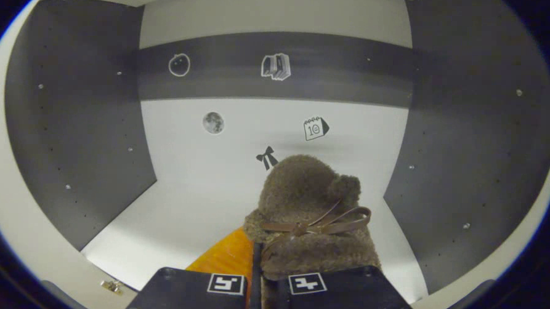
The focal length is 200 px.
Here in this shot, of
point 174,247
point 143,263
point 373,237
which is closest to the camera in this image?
point 143,263

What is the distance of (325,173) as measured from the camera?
0.513ft

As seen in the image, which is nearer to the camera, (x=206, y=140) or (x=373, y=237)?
(x=373, y=237)

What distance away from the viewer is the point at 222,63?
27.5cm

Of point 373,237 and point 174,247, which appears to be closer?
point 174,247

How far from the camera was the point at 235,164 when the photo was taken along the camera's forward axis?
35.7 cm

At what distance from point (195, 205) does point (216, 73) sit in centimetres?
27.1

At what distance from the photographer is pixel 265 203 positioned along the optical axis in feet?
0.472

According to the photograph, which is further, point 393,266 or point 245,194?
point 245,194

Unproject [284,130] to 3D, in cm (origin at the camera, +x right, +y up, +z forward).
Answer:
(1.6, 4.6, 32.2)

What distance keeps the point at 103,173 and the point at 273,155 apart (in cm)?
30.1

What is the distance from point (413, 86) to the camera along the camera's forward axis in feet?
0.834

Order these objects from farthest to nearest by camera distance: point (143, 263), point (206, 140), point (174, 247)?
point (206, 140) → point (174, 247) → point (143, 263)

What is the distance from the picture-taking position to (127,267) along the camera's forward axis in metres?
0.169

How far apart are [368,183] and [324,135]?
14.9 cm

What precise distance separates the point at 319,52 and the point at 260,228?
28.5cm

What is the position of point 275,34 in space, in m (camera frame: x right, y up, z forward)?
(0.003, 0.212, 0.251)

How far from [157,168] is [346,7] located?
20.28 inches

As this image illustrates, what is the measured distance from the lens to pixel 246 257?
97 millimetres

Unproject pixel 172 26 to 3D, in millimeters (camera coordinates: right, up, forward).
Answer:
(-181, 257, 238)

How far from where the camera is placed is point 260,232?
11.8cm

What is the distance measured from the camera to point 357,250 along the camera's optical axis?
91mm

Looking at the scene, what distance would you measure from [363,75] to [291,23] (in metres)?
0.149
